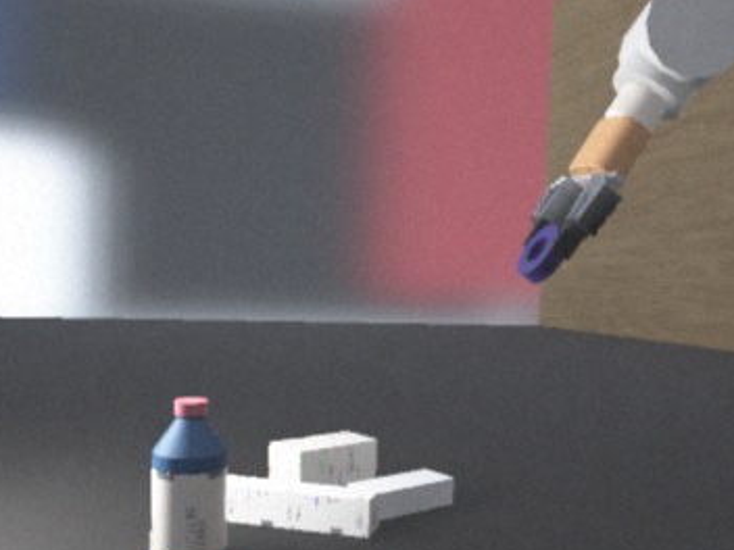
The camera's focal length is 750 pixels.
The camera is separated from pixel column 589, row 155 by 791 mm.
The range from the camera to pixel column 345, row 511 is 817 mm.
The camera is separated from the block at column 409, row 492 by 896 mm.
